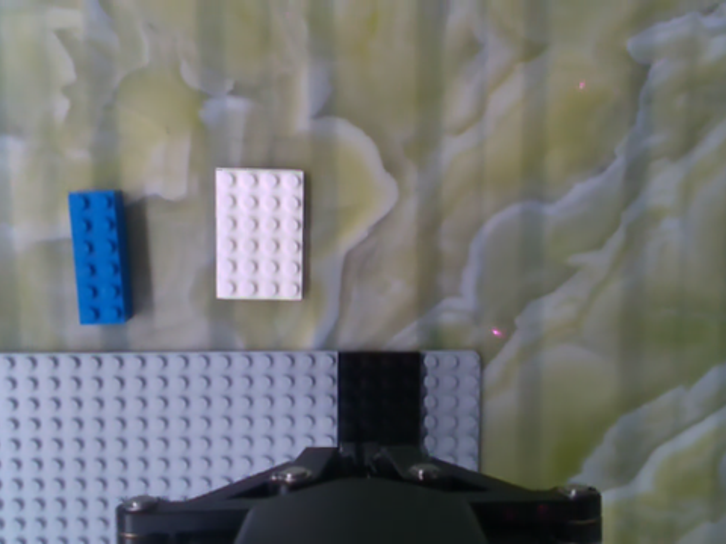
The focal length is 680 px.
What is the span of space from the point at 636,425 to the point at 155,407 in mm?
188

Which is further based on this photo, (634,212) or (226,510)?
(634,212)

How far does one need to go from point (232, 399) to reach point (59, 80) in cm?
13.3

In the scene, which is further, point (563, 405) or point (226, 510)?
point (563, 405)

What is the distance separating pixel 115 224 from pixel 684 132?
21.4 cm

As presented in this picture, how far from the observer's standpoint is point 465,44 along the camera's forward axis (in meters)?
0.251

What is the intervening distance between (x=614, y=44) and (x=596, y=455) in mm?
159

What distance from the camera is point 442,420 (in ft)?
0.878

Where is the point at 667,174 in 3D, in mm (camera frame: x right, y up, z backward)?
(116, 37, -260)

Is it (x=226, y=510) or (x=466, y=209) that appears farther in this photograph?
(x=466, y=209)

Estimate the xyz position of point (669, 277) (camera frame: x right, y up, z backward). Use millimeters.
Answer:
(119, -2, -265)

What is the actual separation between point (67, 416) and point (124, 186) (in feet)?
0.296

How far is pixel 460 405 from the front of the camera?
267 millimetres

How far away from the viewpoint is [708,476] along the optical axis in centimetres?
27.6

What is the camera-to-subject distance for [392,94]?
25.3cm

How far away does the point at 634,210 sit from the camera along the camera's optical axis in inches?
10.29

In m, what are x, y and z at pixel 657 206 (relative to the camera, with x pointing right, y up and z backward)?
(0.113, 0.025, -0.262)

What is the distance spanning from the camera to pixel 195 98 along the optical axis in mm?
251

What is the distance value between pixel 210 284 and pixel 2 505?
0.117 meters

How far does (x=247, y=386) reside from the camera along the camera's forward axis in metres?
0.262

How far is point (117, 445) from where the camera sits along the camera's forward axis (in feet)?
0.863
